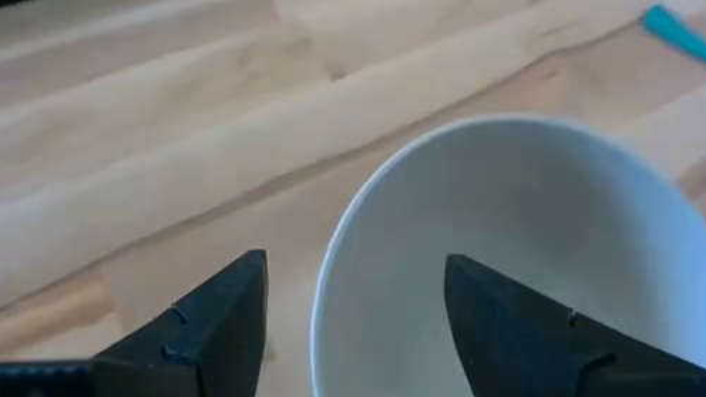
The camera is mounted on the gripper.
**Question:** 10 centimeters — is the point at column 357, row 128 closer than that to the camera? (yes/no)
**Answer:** no

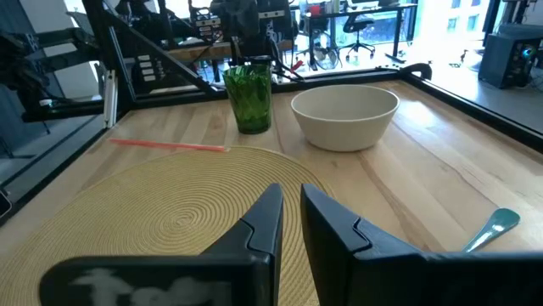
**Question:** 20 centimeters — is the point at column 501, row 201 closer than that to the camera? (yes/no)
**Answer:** no

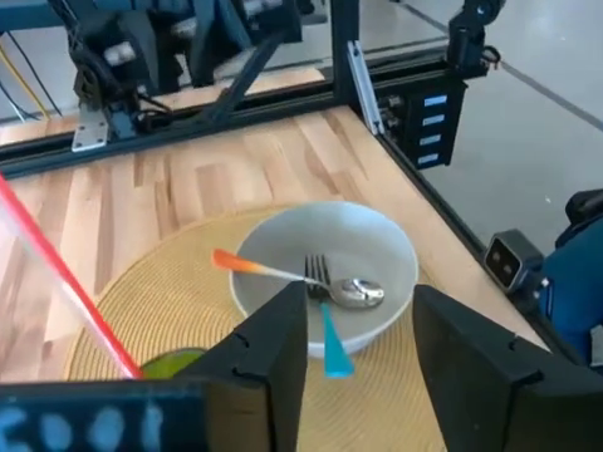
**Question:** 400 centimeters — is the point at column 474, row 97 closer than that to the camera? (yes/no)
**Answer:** yes

